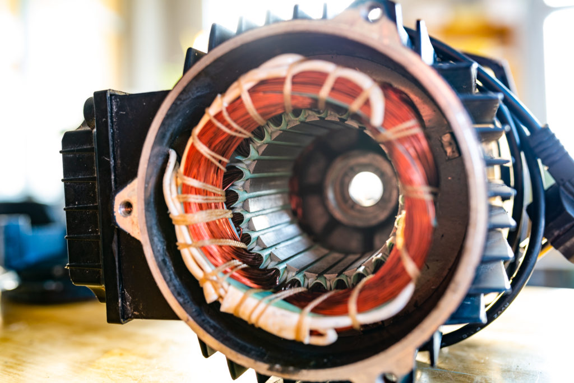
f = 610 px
What depth would a depth sensor at the camera report for the spot at (109, 170) in m? Number only.
0.309
How far apart, point to point, are the enamelled copper wire near (398, 152) and the spot at (197, 92) in m? Number only.
0.103
Give me the direct distance from the spot at (450, 155) to the spot at (153, 305). I need it in m. Number only.
0.161
Tell me the distance from the viewpoint to the enamelled copper wire. I need it in m. Number only.
0.248
How far off is the spot at (153, 305) from whoever took this picture in m? Number only.
0.306
How far is the spot at (450, 155) from where the picture was taken in m? Number only.
0.279
Give me the range from the camera to the spot at (197, 92). I need it in m. Number only.
0.291
